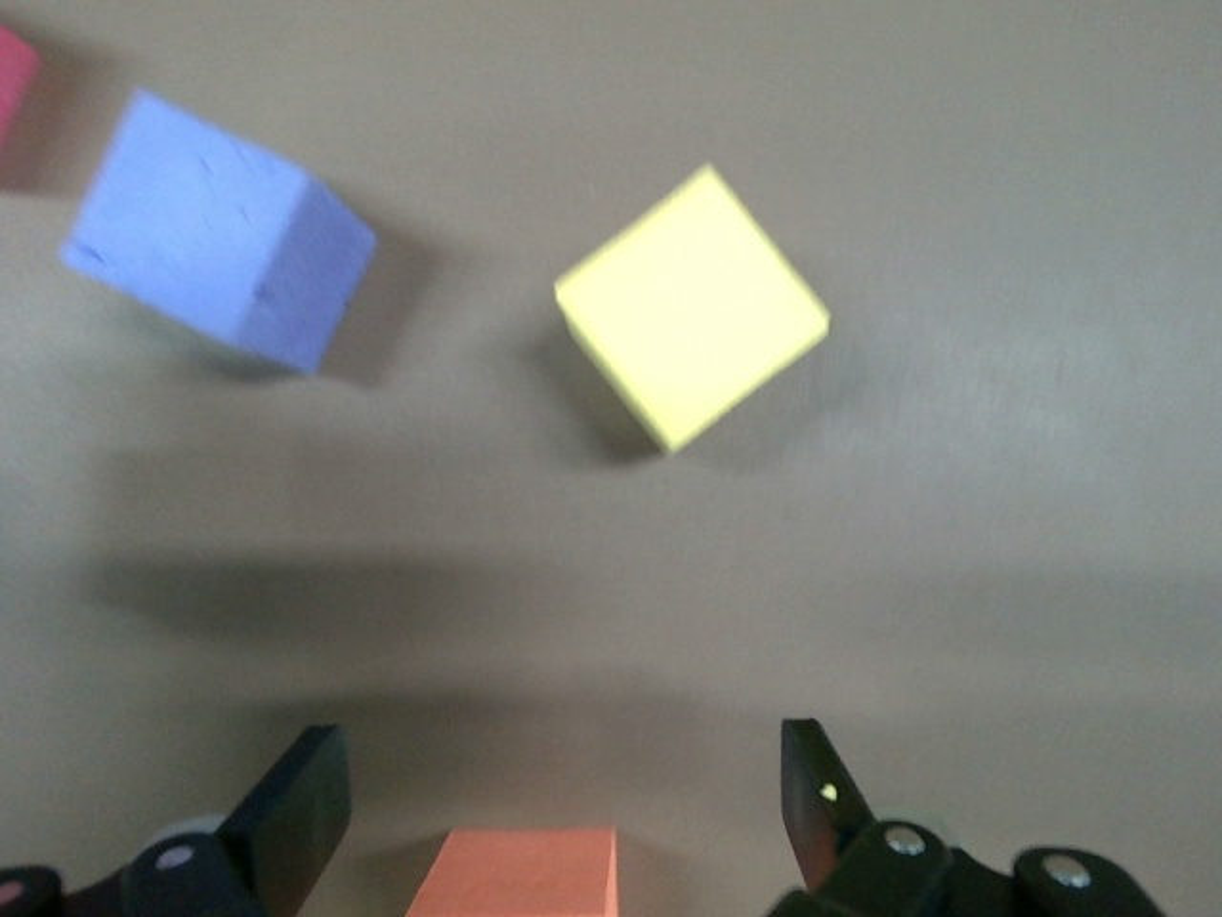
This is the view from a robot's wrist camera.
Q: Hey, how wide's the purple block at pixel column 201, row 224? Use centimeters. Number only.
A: 5.8
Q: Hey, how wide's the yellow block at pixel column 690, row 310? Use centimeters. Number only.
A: 6.2
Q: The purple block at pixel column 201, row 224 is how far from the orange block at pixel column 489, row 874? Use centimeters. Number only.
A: 22.6
